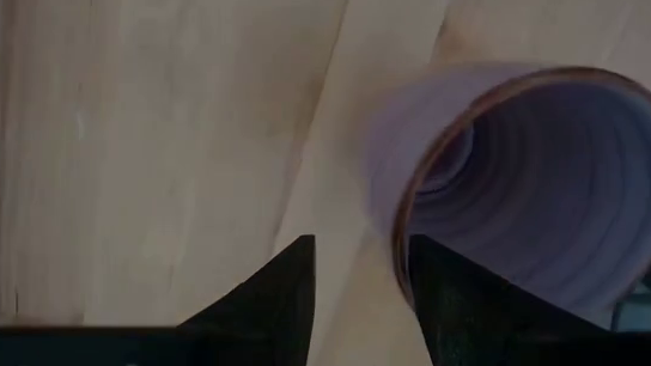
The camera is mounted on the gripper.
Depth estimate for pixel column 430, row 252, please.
Approx. 9.0 cm
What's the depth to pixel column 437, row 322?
Approx. 8.3 cm
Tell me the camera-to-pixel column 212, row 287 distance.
Approx. 21.8 cm
